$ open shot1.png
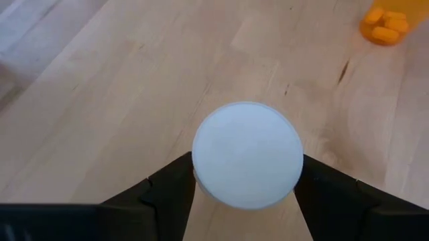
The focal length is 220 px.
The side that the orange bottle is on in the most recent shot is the right.
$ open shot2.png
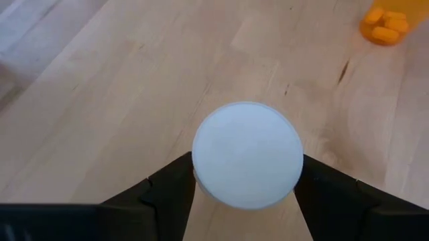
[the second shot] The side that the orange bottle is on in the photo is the right.
